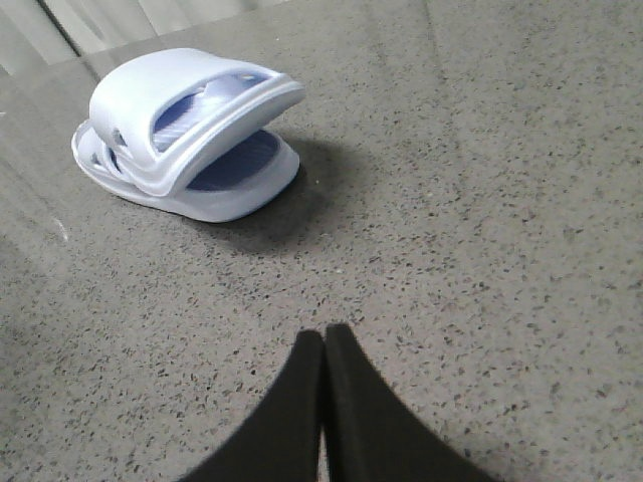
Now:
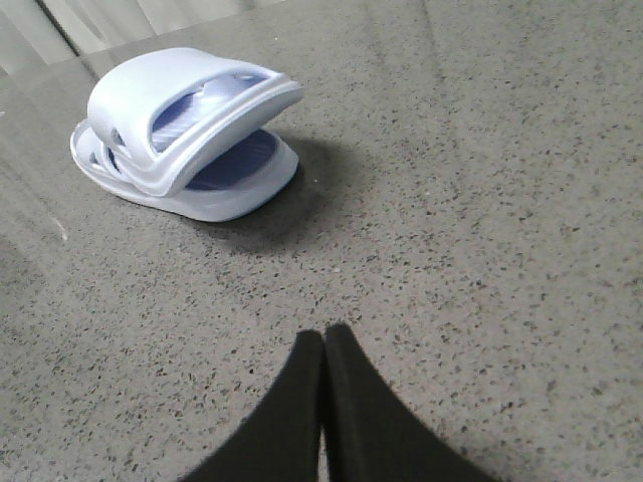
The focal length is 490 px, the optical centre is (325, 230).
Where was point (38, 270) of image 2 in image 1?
[39, 270]
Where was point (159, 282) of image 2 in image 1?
[160, 283]
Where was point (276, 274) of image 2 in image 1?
[278, 275]
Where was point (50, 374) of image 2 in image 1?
[51, 374]
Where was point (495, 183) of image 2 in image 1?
[498, 184]
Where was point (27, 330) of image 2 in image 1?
[28, 331]
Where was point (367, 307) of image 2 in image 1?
[369, 309]
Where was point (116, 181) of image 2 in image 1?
[117, 181]
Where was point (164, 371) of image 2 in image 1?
[165, 371]
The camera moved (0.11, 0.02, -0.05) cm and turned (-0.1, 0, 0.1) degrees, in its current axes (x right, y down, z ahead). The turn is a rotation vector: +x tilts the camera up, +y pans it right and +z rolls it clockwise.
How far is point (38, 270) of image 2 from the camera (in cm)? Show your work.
In image 1: (39, 270)
Lens distortion: small
Without the rotation = (39, 270) rotated by (0.1, 0, -0.1) degrees = (39, 270)
Disparity in x = 39 - 38 = 1 px, too small to triangulate
Estimated depth ≈ 36.8 cm
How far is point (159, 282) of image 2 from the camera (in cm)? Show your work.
In image 1: (160, 283)
Lens distortion: small
Without the rotation = (160, 283) rotated by (0.1, 0, -0.1) degrees = (160, 282)
Disparity in x = 160 - 159 = 1 px, too small to triangulate
Estimated depth ≈ 29.9 cm
